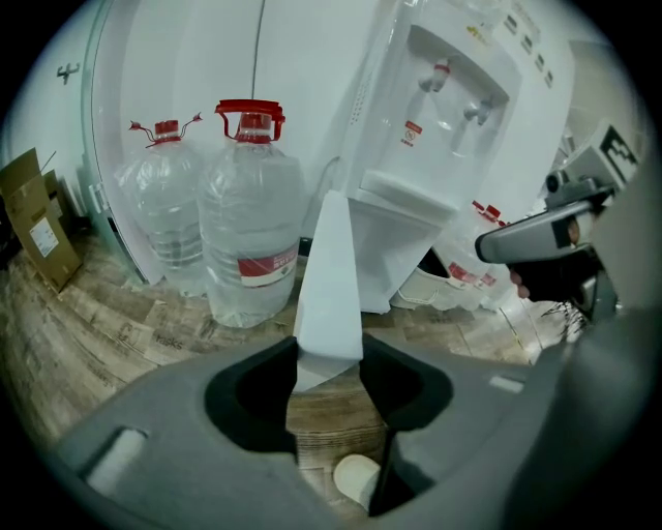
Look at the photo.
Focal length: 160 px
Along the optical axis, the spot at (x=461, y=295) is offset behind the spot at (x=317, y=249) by 473 millimeters.
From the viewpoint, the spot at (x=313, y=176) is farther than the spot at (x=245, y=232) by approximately 219 millimeters.
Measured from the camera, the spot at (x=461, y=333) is 589 millimeters away.
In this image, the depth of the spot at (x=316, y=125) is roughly 378 millimeters.
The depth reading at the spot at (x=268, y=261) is 335 millimeters.
